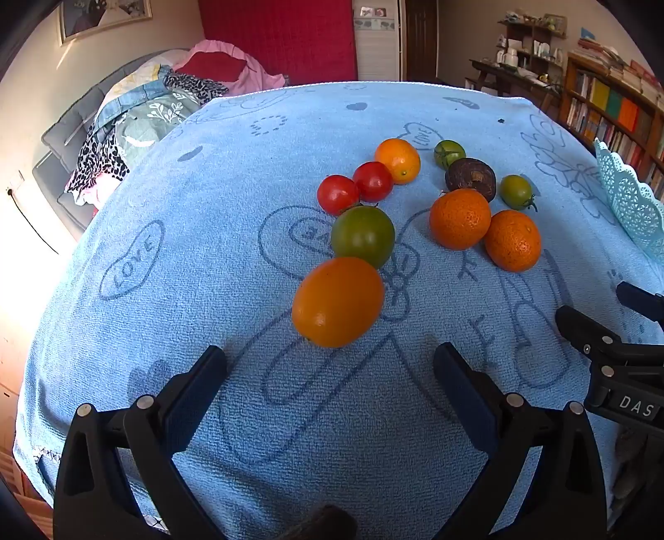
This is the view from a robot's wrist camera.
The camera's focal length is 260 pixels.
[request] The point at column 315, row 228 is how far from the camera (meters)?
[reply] 0.161 meters
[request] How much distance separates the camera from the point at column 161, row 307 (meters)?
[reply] 0.129 meters
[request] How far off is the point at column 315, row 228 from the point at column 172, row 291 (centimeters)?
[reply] 9.9 centimeters
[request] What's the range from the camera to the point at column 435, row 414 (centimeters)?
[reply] 9.2 centimeters
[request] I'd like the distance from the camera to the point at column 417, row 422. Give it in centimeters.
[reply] 9.1 centimeters
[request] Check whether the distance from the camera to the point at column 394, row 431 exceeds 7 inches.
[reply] No
